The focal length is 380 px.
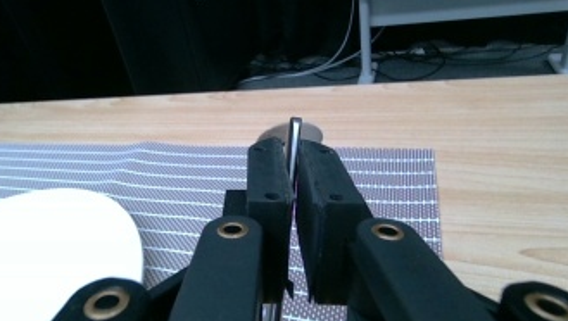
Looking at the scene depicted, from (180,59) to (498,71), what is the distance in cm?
125.9

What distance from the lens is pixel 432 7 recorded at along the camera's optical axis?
1.451m

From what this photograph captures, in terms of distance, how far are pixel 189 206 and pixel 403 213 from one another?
0.127m

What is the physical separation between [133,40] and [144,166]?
123.8cm

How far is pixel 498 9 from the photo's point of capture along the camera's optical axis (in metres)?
1.388

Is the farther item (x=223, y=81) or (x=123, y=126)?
(x=223, y=81)

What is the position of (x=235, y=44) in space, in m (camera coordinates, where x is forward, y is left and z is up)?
(1.762, 0.234, 0.558)

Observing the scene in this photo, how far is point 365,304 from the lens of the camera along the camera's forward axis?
0.072m

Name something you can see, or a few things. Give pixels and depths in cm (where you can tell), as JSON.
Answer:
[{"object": "thin metal utensil", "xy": [294, 133]}, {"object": "white plate", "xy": [4, 251], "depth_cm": 22.2}]

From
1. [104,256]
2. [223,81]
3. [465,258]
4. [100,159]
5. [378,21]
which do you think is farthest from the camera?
[223,81]

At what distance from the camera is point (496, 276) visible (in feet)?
0.550

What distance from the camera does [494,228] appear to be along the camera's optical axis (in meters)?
0.188

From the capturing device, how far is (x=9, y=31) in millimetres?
1197

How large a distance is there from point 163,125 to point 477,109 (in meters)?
0.254

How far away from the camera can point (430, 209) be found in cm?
20.3

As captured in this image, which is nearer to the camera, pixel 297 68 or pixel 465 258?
pixel 465 258

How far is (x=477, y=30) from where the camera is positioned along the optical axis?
1709 millimetres

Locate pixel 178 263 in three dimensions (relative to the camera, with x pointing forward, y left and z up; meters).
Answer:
(0.200, 0.057, -0.055)
